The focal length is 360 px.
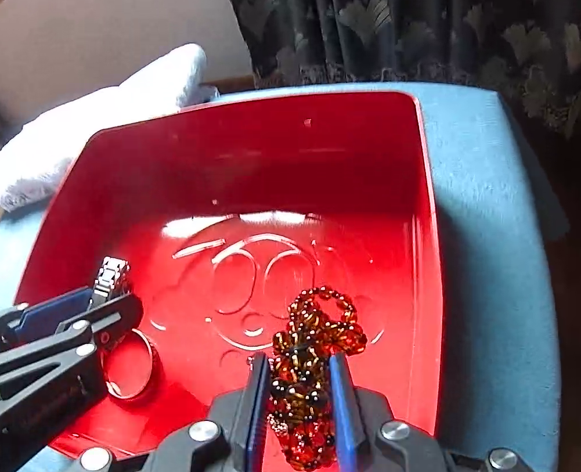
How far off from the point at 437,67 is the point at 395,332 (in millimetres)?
781

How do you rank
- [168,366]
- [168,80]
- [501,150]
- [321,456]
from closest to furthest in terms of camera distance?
1. [321,456]
2. [168,366]
3. [501,150]
4. [168,80]

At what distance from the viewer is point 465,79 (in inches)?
29.75

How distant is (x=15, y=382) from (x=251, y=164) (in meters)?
0.232

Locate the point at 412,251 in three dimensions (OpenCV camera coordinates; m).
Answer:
(0.078, 0.009, 0.219)

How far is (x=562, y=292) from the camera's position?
65.8cm

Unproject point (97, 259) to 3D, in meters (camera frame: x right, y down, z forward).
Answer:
(-0.162, 0.016, 0.268)

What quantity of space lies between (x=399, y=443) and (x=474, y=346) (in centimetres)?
13.7

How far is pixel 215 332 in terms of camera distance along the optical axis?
0.219 meters

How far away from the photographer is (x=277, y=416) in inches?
4.55

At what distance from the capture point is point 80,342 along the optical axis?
11.6 centimetres

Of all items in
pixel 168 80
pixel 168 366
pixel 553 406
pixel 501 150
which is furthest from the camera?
pixel 168 80

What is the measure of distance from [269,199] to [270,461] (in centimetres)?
17.9

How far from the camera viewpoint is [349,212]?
24.4 centimetres

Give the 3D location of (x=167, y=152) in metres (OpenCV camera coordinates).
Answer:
(-0.101, -0.071, 0.278)

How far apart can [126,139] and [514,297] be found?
1.003 ft

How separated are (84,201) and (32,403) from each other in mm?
216

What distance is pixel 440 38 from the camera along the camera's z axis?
0.674 m

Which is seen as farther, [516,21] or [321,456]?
[516,21]

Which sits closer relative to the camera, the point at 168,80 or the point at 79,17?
the point at 168,80

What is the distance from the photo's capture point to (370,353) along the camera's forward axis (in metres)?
0.192

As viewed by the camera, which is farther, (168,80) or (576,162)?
(576,162)

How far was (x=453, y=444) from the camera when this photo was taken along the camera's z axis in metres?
0.153
